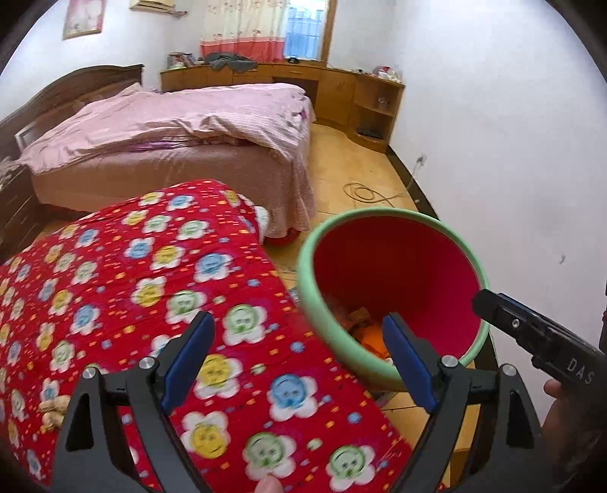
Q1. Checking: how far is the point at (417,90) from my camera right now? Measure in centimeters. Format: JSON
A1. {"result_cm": 145.9}

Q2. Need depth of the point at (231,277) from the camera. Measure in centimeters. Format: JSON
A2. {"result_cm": 22.1}

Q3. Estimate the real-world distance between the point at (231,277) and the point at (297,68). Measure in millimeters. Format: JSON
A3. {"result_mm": 3097}

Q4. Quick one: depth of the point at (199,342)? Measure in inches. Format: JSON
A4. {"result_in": 3.6}

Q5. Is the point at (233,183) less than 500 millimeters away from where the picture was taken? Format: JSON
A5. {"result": false}

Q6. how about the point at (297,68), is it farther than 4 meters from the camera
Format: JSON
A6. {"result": false}

